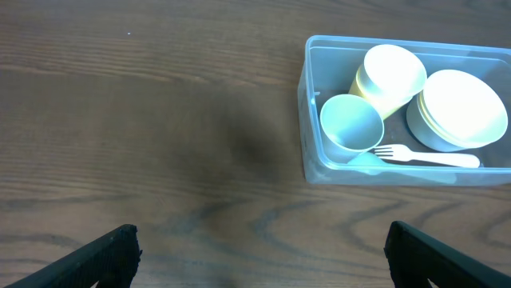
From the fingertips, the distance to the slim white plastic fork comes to 34.3 cm.
